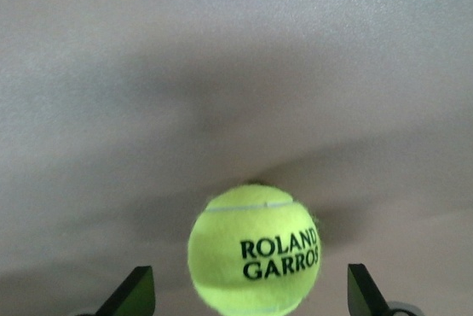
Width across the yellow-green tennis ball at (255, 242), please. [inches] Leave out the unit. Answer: 2.6
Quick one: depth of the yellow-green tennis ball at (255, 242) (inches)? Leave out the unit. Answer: 5.8
